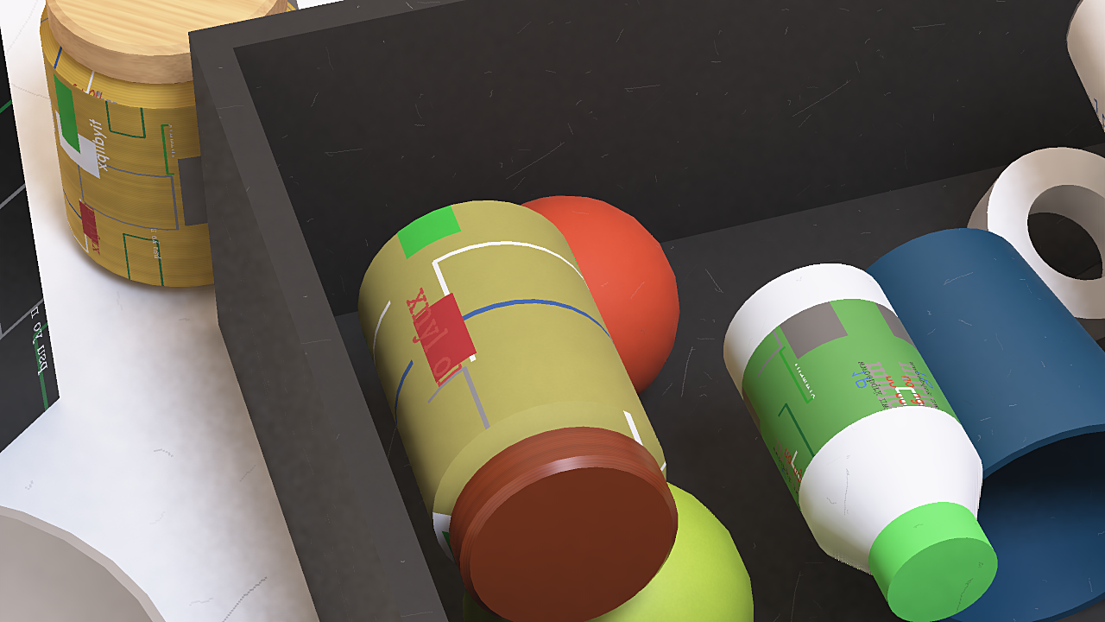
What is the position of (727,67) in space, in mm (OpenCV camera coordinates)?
(53, -73, 959)

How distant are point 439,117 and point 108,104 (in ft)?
0.320

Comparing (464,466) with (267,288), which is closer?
(464,466)

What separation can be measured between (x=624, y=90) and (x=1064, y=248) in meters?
0.157

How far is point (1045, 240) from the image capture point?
1006 millimetres

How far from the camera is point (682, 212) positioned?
3.273 feet

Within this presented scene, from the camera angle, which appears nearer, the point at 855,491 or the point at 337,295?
the point at 855,491

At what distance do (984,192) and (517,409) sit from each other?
29.5 cm

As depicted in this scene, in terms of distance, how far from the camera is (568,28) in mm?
927

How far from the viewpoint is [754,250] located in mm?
1002

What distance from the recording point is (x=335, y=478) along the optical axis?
80.8 centimetres

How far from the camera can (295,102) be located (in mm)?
914

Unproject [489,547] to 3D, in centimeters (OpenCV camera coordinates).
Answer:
(-1.5, 5.7, 76.9)

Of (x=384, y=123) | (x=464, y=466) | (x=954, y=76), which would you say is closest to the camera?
(x=464, y=466)

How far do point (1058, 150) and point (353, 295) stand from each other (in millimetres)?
220

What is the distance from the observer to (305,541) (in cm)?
89.5

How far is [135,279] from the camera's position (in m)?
0.987

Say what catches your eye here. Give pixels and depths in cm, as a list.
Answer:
- bottle (863, 437): 81.0 cm
